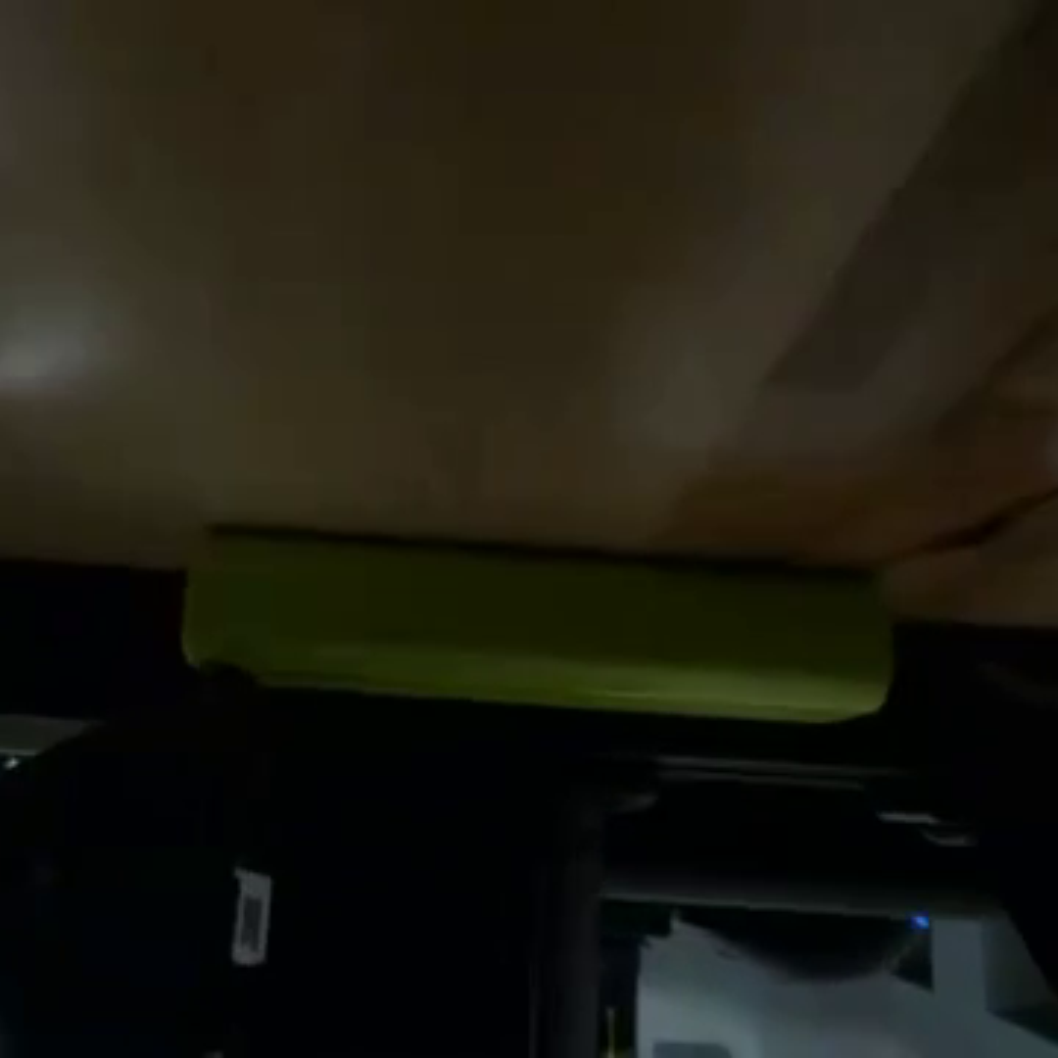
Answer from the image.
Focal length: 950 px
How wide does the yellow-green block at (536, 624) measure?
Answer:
About 18 millimeters.
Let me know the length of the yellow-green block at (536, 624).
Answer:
About 79 millimeters.
